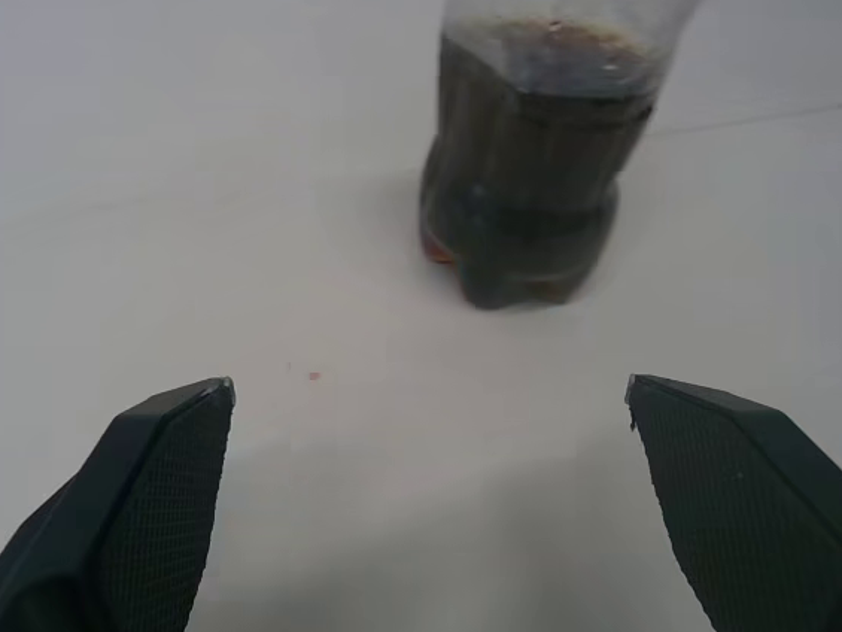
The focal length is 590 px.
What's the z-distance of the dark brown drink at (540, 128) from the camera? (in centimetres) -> 14.2cm.
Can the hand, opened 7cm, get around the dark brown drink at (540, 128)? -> Yes.
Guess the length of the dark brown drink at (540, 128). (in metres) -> 0.076m.
